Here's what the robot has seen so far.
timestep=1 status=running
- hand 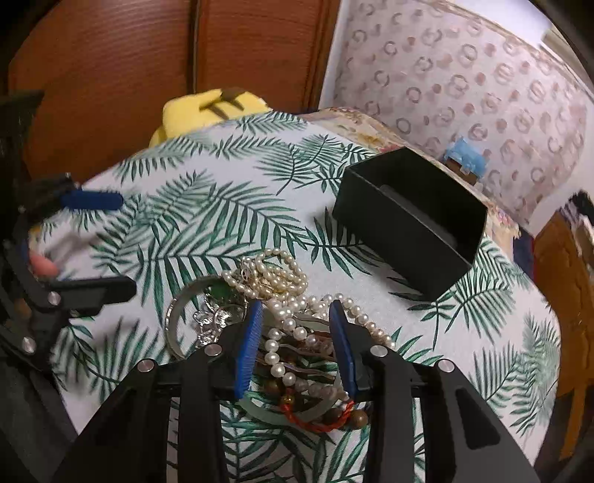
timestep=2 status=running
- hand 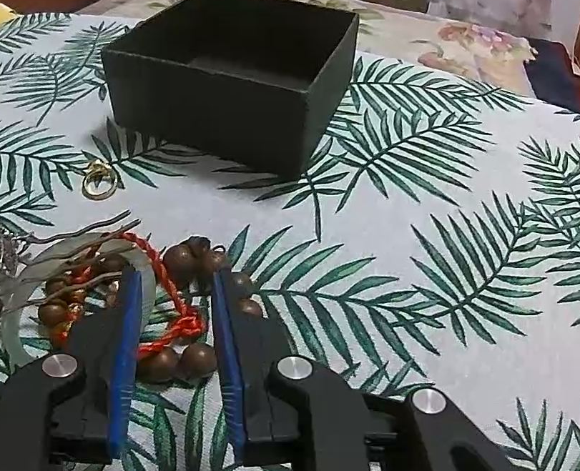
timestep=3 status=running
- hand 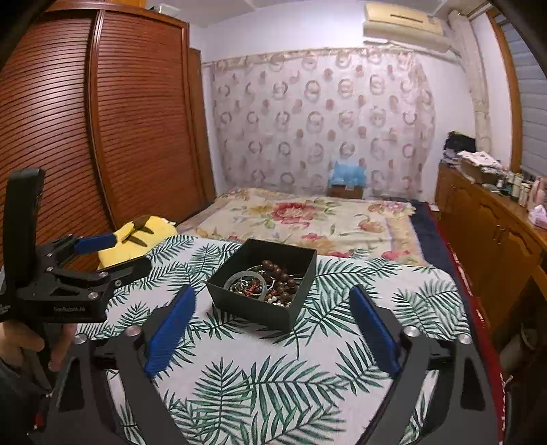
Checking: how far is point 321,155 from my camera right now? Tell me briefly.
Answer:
About 197.5 centimetres from the camera.
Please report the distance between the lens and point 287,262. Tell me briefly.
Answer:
Approximately 36.0 centimetres.
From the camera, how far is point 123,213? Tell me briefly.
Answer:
The depth is 83.7 centimetres.
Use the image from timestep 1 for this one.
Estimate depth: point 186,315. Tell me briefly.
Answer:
Looks like 14.3 centimetres.
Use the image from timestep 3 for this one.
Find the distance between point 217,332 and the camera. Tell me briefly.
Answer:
Its depth is about 27.1 centimetres.
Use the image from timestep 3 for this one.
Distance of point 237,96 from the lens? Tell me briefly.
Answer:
Estimated at 189.6 centimetres.
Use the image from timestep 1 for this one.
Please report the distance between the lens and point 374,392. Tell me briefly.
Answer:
It's 6.1 centimetres away.
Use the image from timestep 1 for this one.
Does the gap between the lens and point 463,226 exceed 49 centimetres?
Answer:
no
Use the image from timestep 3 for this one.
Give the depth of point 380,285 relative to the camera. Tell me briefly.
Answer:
Approximately 31.4 centimetres.
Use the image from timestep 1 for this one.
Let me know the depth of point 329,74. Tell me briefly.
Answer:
The camera is 171.7 centimetres from point 329,74.
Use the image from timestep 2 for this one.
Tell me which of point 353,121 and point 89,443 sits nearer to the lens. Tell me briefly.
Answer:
point 89,443
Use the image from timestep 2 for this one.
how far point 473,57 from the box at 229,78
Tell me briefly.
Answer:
About 109.9 centimetres apart.
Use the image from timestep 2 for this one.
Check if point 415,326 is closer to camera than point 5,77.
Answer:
yes
